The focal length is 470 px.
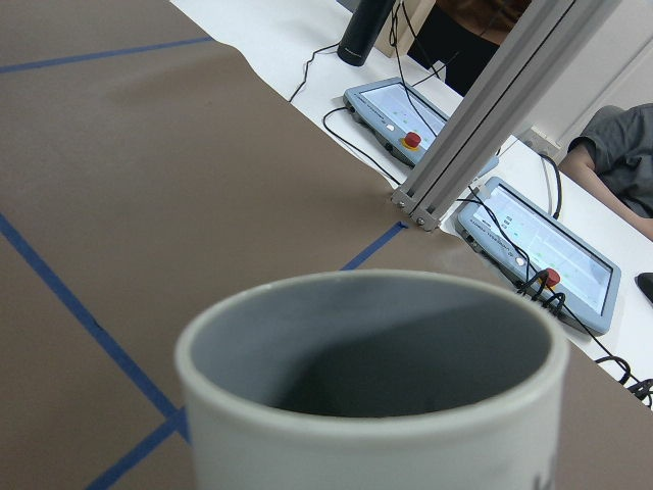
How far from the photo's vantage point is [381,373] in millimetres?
161

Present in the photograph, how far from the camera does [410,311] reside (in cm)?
15.3

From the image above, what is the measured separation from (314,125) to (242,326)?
21.54 inches

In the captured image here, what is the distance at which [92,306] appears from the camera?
1.205 ft

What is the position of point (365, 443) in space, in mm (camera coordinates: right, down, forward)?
(7, 38, 89)

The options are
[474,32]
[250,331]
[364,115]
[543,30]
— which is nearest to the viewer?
[250,331]

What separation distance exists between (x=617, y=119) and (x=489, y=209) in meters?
0.77

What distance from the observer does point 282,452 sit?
9.1 cm

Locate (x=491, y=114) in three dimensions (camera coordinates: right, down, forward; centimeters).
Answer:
(16.9, -13.3, 48.9)

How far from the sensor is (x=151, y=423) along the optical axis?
33.0cm

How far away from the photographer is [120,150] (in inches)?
19.11

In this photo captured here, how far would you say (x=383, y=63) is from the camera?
1151 mm

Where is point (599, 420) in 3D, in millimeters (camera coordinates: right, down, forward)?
(293, 191, 508)

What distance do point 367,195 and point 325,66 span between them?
0.53 m

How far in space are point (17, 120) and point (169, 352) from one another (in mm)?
285

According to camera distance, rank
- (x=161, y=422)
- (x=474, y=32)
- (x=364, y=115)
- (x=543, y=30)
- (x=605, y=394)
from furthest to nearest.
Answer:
(x=474, y=32)
(x=364, y=115)
(x=605, y=394)
(x=543, y=30)
(x=161, y=422)

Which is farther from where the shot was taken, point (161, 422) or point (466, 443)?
point (161, 422)

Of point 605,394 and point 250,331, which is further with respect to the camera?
point 605,394

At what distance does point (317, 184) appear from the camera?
1.892 ft

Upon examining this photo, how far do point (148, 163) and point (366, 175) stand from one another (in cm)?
27.5

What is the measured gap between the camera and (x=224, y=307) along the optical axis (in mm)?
139

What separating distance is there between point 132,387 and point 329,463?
0.966 ft

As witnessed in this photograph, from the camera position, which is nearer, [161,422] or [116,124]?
[161,422]
